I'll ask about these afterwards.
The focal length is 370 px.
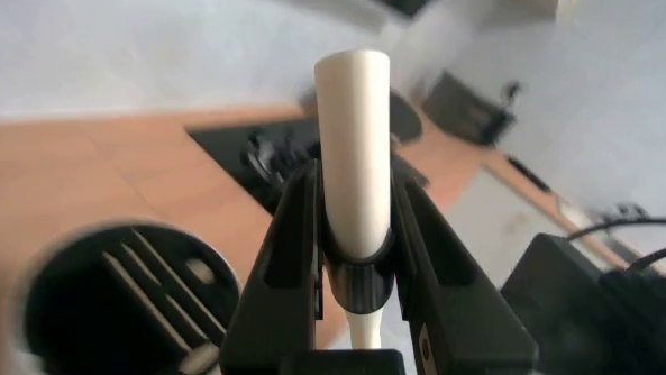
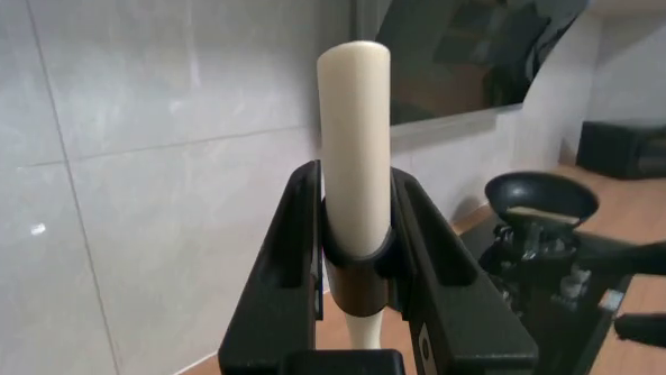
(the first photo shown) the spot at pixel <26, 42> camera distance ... 52.5 cm
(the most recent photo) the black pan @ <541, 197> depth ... 111.4 cm
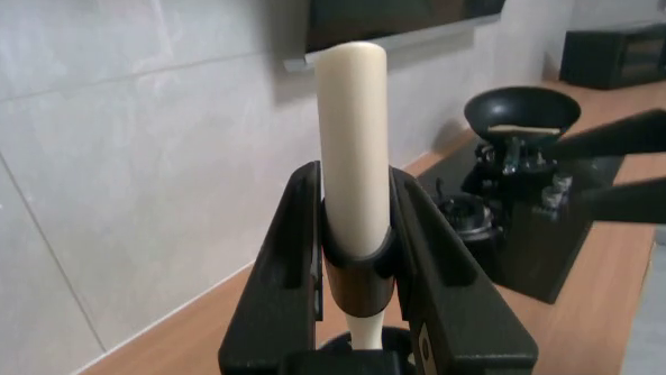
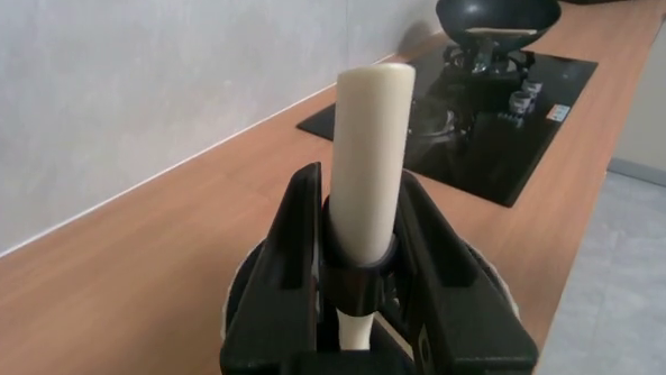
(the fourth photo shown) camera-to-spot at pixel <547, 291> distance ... 35.9 cm
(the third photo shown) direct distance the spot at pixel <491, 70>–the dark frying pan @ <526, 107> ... 32.1 cm
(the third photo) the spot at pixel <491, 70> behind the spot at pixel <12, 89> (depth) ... 88.6 cm
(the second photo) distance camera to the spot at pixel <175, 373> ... 66.8 cm
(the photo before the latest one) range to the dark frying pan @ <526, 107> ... 107.6 cm
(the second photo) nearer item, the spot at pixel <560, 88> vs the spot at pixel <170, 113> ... the spot at pixel <170, 113>
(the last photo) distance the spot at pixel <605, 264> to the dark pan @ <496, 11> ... 95.0 cm
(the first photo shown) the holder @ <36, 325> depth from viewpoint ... 20.9 cm
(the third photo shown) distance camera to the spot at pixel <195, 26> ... 60.1 cm
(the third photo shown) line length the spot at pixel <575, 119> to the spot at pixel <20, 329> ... 120.5 cm
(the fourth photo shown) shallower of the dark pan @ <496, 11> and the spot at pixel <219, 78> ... the spot at pixel <219, 78>
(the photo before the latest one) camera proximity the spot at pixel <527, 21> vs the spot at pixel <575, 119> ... the spot at pixel <575, 119>
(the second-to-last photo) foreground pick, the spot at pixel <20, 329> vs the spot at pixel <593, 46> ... the spot at pixel <20, 329>
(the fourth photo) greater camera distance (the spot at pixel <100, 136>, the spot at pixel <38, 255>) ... the spot at pixel <100, 136>
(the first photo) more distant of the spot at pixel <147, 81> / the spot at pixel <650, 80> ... the spot at pixel <650, 80>
